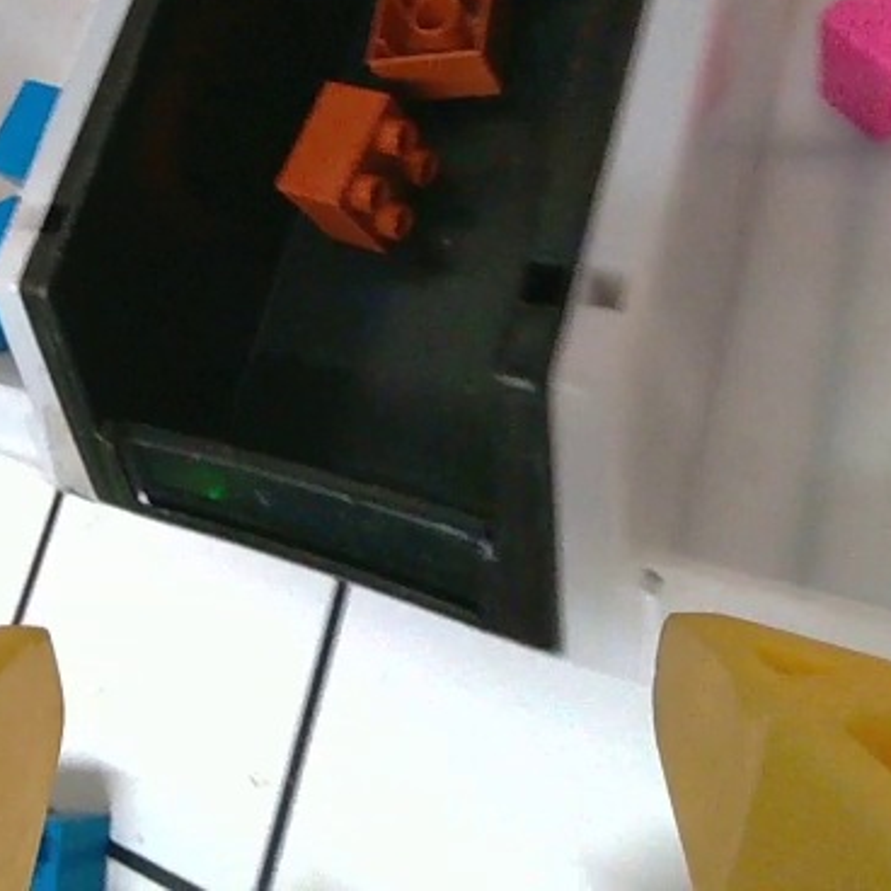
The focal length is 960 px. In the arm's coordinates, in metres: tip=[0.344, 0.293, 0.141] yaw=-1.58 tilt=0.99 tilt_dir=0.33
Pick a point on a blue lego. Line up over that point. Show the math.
Blue lego: at (18, 141)
Going straight down, the gripper lands at: (631, 722)
Error right in the picture ≈ -0.156 m
Error up in the picture ≈ 0.172 m
Picture right, in the arm's axes = (cos(yaw), sin(yaw)) = (cos(-1.58), sin(-1.58)) = (-0.009, -1.000)
Picture up, in the arm's axes = (-sin(yaw), cos(yaw)) = (1.000, -0.009)
Move = error right × picture right + error up × picture up = -0.156 × (-0.009, -1.000) + 0.172 × (1.000, -0.009) = (0.173, 0.154) m
Target = tip + move = (0.344, 0.293) + (0.173, 0.154) = (0.517, 0.447) m
Length of the move = √(0.173² + 0.154²) = 0.232 m
Lined up already (within 0.02 m)? 0.232 ≥ 0.02, so no
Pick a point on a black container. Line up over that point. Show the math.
Black container: at (301, 395)
Going straight down, the gripper lands at: (631, 722)
Error right in the picture ≈ -0.073 m
Error up in the picture ≈ 0.083 m
Picture right, in the arm's axes = (cos(yaw), sin(yaw)) = (cos(-1.58), sin(-1.58)) = (-0.009, -1.000)
Picture up, in the arm's axes = (-sin(yaw), cos(yaw)) = (1.000, -0.009)
Move = error right × picture right + error up × picture up = -0.073 × (-0.009, -1.000) + 0.083 × (1.000, -0.009) = (0.084, 0.072) m
Target = tip + move = (0.344, 0.293) + (0.084, 0.072) = (0.428, 0.365) m
Length of the move = √(0.084² + 0.072²) = 0.111 m
Lined up already (within 0.02 m)? 0.111 ≥ 0.02, so no
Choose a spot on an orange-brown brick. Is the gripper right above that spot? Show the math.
Orange-brown brick: at (357, 163)
Going straight down, the gripper lands at: (631, 722)
Error right in the picture ≈ -0.040 m
Error up in the picture ≈ 0.128 m
Picture right, in the arm's axes = (cos(yaw), sin(yaw)) = (cos(-1.58), sin(-1.58)) = (-0.009, -1.000)
Picture up, in the arm's axes = (-sin(yaw), cos(yaw)) = (1.000, -0.009)
Move = error right × picture right + error up × picture up = -0.040 × (-0.009, -1.000) + 0.128 × (1.000, -0.009) = (0.128, 0.039) m
Target = tip + move = (0.344, 0.293) + (0.128, 0.039) = (0.472, 0.332) m
Length of the move = √(0.128² + 0.039²) = 0.134 m
Lined up (within 0.02 m)? 0.134 ≥ 0.02, so no
